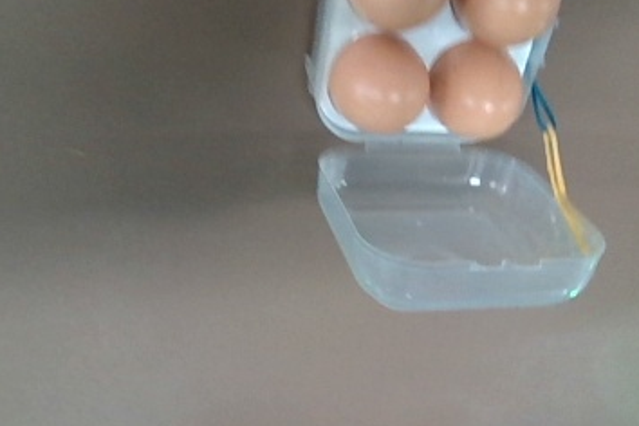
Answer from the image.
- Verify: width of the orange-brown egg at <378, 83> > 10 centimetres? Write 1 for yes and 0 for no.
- 0
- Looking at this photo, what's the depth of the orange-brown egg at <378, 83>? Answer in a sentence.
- Measured from the camera, the orange-brown egg at <378, 83> is 28.9 centimetres away.
